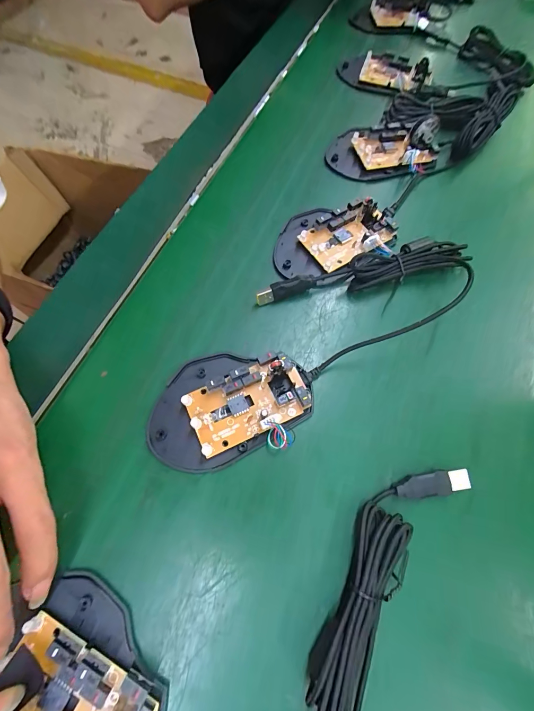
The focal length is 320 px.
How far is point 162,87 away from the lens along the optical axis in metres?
1.587

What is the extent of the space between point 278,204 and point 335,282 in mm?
101

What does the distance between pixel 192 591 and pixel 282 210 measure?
0.296m

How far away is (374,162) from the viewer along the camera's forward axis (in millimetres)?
308

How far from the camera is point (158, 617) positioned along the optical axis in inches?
6.63

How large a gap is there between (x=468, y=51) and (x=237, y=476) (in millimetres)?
542

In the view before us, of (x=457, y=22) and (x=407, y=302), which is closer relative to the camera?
(x=407, y=302)

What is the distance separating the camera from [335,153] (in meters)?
0.317

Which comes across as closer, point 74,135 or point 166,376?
point 166,376

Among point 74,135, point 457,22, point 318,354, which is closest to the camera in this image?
point 318,354

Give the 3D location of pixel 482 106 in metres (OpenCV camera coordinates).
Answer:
(0.210, -0.243, 0.317)

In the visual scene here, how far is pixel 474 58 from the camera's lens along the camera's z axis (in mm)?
388

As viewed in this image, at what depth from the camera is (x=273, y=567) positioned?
18.3 centimetres

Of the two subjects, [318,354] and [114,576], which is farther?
[318,354]

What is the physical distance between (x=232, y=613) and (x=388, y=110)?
45.5 cm

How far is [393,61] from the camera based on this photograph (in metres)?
0.360

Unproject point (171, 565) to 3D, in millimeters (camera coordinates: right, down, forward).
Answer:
(-55, 122, 180)

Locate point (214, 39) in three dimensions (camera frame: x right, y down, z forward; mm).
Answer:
(-108, -648, 658)

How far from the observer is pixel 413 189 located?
1.005ft

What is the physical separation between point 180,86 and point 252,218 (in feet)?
6.144

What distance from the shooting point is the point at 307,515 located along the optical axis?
195mm

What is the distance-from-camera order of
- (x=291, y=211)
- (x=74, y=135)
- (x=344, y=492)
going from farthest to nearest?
(x=74, y=135), (x=291, y=211), (x=344, y=492)

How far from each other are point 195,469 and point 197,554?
0.156 feet
